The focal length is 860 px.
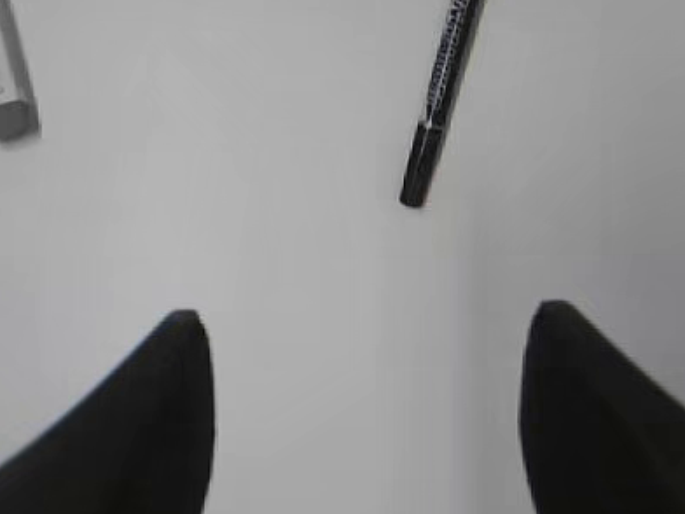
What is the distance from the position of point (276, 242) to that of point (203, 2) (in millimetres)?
85

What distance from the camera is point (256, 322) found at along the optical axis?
0.287 meters

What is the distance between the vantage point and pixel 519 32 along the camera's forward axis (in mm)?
280

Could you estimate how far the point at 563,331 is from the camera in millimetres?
108

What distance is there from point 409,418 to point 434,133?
9.3cm

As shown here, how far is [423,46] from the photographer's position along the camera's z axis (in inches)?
11.12

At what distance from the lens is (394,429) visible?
0.285 metres

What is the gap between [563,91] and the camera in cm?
27.9

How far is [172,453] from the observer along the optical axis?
10.2 cm

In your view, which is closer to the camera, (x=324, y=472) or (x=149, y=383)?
(x=149, y=383)

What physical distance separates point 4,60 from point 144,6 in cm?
4.8

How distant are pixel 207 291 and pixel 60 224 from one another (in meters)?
0.054

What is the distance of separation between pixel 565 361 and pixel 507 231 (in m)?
0.184

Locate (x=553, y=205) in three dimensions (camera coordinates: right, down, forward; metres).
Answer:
(0.069, -0.017, 0.280)

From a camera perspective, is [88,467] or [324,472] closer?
[88,467]

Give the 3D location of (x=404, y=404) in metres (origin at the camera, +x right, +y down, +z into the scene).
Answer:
(0.020, 0.048, 0.284)

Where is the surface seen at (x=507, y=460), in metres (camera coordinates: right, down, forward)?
(0.054, 0.066, 0.282)

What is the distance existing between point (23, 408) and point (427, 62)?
0.176m

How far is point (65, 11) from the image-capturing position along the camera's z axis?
0.291 meters

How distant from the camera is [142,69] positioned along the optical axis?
289 mm
